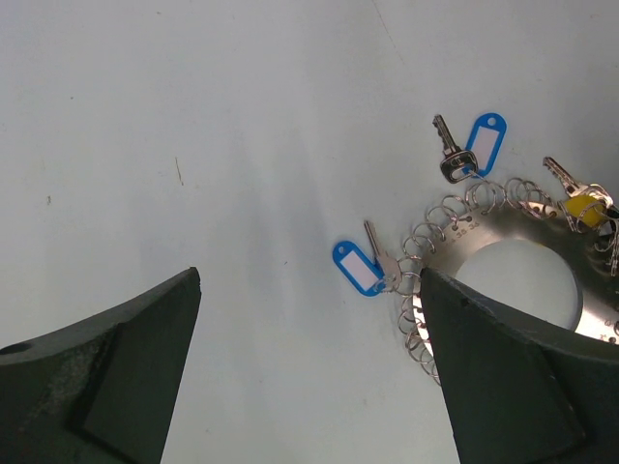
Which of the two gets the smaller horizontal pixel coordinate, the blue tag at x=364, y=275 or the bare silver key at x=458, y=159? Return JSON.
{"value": "the blue tag"}
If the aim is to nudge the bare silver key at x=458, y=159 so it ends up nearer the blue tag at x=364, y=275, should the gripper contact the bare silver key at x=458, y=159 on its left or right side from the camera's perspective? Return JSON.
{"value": "right"}
